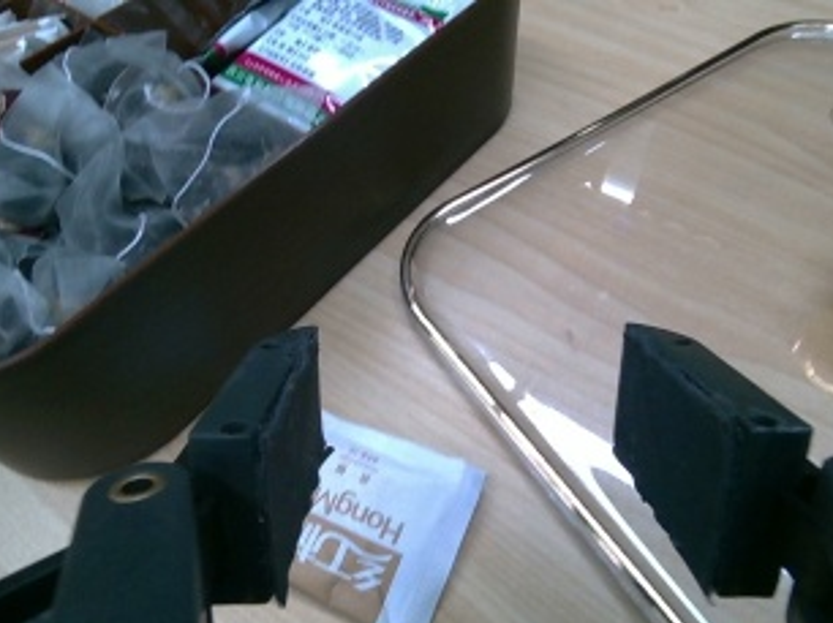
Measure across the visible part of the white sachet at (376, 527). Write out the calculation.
Real size ≈ 4.9 cm
Opposite edges: (346, 614), (406, 442)
Apparent size = √((406 - 346)² + (614 - 442)²) = 182 px
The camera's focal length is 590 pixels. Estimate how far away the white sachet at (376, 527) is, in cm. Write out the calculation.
Distance = focal length × real size / apparent size = 590 × 4.9 / 182 = 15.9 cm
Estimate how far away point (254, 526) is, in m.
0.069
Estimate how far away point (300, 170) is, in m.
0.162
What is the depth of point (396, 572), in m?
0.158
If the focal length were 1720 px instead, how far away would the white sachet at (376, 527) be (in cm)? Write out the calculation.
Distance = focal length × real size / apparent size = 1720 × 4.9 / 182 = 46.3 cm
